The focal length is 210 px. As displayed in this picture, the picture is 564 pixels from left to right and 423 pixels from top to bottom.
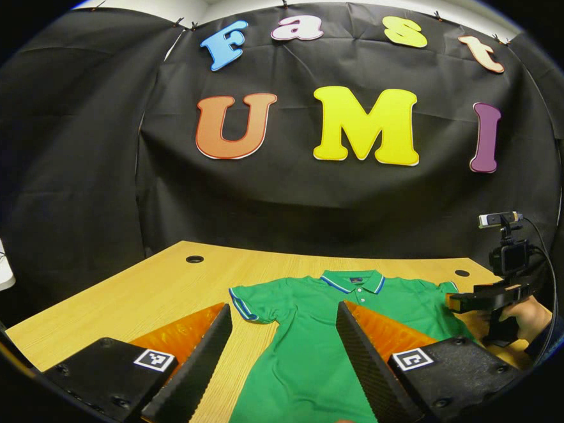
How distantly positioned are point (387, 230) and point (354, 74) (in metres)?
0.644

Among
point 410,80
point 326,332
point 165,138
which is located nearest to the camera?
point 326,332

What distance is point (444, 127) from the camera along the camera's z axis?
49.6 cm

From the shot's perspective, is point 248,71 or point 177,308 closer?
point 177,308

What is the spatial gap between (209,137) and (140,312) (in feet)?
2.097

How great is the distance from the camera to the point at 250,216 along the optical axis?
70.7 cm

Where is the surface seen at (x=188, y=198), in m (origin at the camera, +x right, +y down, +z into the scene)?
(-0.360, -0.056, 0.731)

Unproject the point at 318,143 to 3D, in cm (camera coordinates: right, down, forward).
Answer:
(11.6, -24.8, 61.7)

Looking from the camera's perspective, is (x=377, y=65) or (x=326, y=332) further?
(x=377, y=65)

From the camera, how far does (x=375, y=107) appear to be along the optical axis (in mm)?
550

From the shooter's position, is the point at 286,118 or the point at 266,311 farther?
the point at 286,118

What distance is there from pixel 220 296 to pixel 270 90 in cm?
73.6

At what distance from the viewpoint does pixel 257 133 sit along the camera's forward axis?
0.634m

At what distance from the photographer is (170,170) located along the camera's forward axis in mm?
719

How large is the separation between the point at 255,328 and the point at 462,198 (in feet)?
2.725

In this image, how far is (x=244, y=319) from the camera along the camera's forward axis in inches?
12.67

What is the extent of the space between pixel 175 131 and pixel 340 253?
2.648ft

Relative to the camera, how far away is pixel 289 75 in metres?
0.590

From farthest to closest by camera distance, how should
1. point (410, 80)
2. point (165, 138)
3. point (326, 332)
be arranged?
point (165, 138) → point (410, 80) → point (326, 332)

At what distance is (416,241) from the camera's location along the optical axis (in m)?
0.629

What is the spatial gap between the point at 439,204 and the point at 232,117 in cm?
83.2

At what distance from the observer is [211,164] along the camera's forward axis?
66.2 cm

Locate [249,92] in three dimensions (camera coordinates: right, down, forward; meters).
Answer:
(-0.121, -0.488, 0.618)
